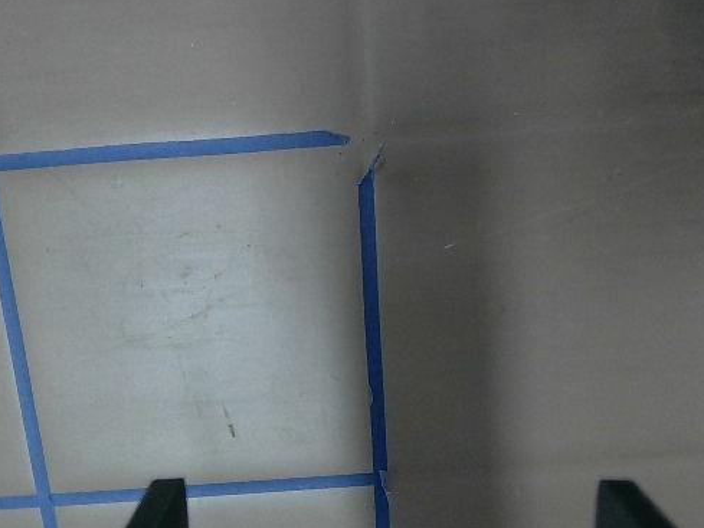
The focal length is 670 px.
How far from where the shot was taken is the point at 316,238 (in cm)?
43.4

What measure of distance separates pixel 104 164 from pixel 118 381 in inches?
5.79

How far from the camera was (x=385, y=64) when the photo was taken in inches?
16.24

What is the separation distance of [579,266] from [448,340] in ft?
0.323

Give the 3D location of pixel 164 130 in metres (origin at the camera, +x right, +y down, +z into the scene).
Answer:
(-0.117, -0.084, 0.414)

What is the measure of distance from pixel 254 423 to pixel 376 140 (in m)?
0.210

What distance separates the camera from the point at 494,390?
1.516 ft

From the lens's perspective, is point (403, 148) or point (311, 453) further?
point (311, 453)

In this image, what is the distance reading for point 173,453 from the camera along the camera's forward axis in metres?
0.461

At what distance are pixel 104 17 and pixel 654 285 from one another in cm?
38.9

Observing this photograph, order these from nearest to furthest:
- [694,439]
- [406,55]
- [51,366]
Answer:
[406,55] → [51,366] → [694,439]

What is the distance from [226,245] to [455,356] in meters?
0.171

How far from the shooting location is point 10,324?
435 mm

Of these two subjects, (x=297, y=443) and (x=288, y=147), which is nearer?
(x=288, y=147)

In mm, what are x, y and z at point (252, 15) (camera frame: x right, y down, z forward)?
(-60, -150, 402)

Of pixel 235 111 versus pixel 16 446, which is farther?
pixel 16 446

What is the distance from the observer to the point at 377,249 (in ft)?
1.434

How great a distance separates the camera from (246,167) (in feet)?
1.384

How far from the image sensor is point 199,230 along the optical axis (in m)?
0.429

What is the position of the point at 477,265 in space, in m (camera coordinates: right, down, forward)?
(0.082, 0.001, 0.443)

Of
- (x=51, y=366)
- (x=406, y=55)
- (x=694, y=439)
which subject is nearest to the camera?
(x=406, y=55)

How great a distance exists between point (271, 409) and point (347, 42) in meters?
0.247

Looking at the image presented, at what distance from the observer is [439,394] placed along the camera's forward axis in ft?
1.512
